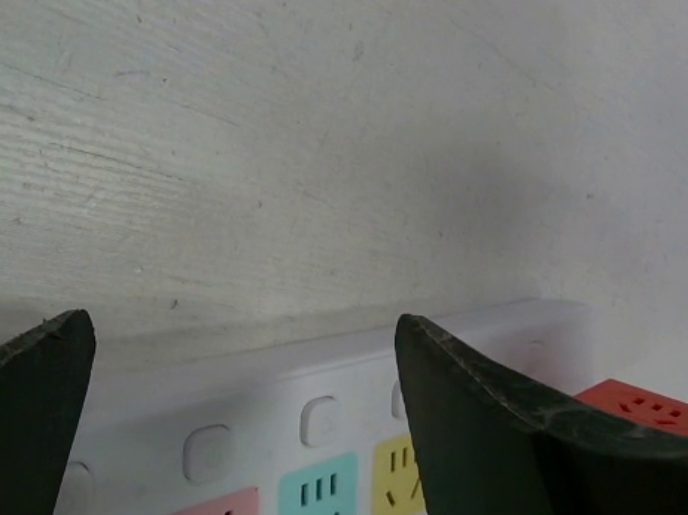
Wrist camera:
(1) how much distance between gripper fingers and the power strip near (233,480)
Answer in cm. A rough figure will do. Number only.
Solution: 5
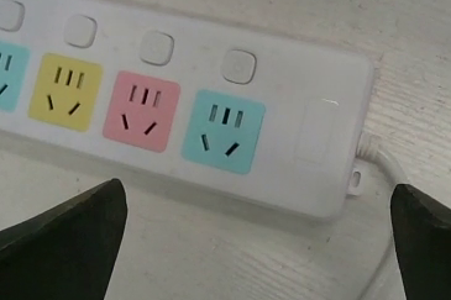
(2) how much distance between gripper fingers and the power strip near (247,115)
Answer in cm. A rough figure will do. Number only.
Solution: 8
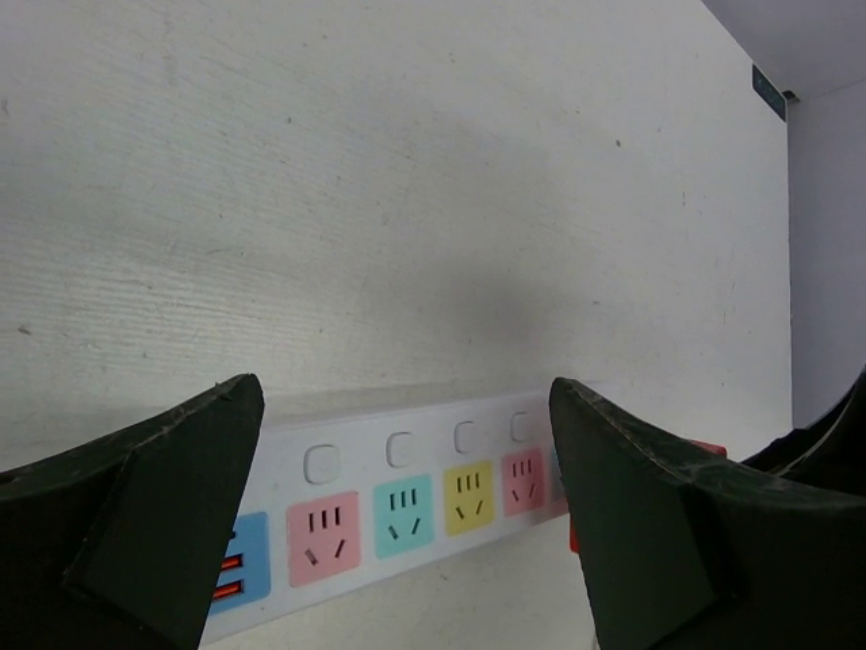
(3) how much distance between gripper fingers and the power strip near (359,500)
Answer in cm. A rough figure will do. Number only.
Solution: 11
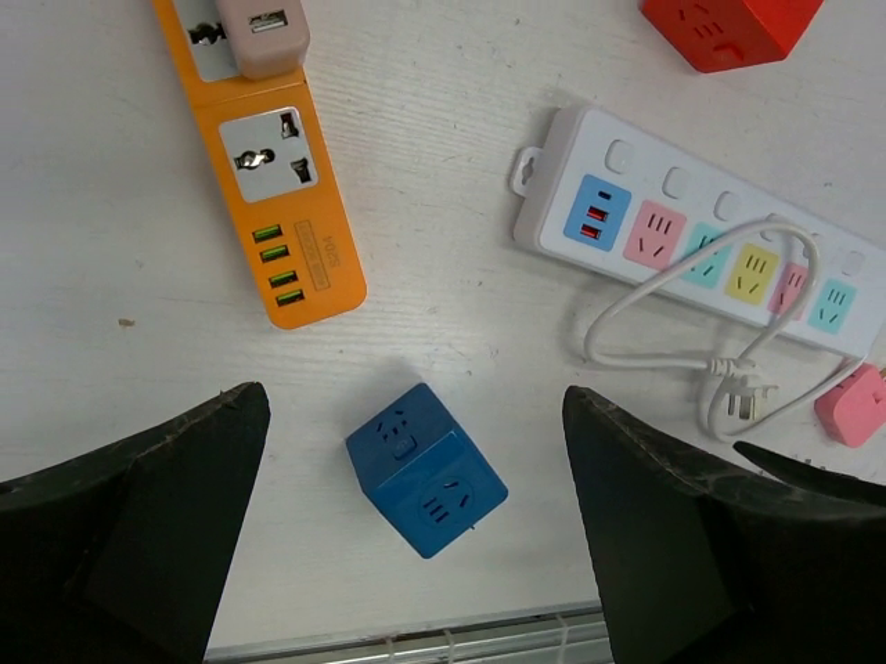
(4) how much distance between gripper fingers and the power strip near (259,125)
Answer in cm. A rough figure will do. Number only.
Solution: 15
